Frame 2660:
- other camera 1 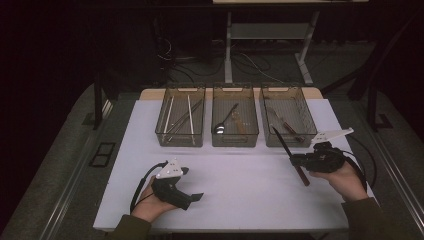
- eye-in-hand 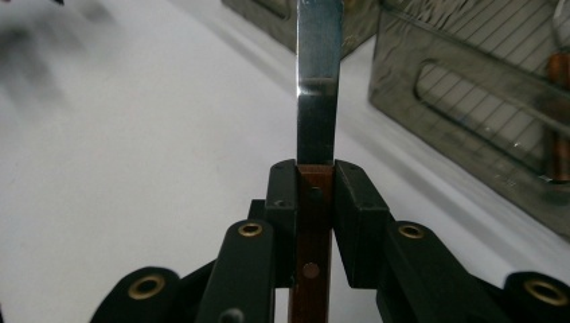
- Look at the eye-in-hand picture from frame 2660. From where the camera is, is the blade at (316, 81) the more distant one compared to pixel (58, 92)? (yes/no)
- no
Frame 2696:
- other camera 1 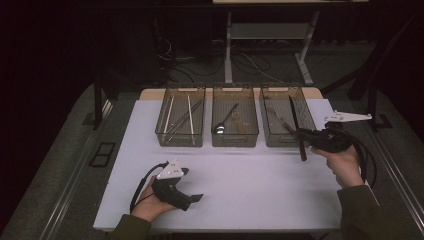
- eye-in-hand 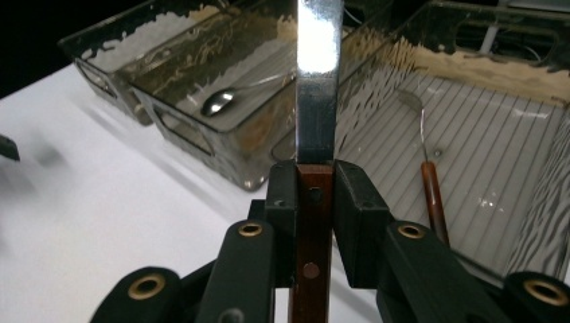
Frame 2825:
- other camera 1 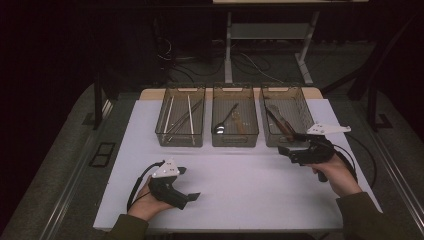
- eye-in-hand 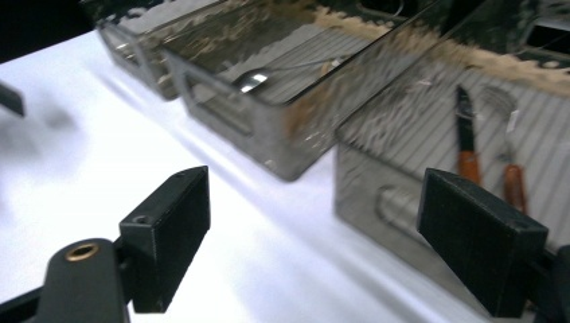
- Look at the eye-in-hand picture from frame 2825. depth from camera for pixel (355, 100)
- 24.5 centimetres
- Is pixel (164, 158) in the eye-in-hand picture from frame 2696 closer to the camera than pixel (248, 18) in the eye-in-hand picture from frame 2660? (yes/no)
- no
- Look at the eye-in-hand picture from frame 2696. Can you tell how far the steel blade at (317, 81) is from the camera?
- 8.7 centimetres
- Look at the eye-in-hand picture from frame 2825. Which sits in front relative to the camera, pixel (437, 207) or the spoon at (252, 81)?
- pixel (437, 207)
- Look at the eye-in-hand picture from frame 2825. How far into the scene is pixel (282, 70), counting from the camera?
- 34.5 centimetres
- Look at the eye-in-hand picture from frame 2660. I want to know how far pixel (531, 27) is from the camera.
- 22.1 centimetres
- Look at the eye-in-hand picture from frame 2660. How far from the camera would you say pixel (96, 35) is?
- 29.8 centimetres
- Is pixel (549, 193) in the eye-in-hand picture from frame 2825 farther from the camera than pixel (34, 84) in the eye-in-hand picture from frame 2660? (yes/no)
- no
